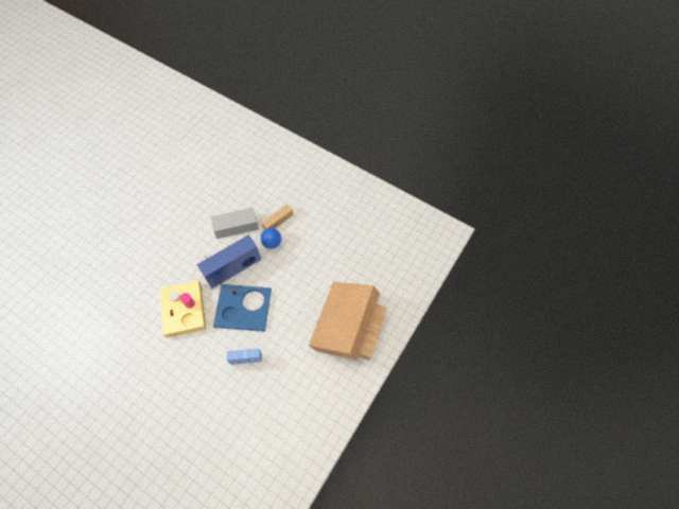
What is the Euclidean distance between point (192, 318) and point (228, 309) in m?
0.068
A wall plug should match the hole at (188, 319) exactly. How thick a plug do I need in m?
0.026
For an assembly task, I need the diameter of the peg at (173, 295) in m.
0.017
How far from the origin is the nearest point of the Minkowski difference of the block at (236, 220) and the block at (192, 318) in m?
0.102
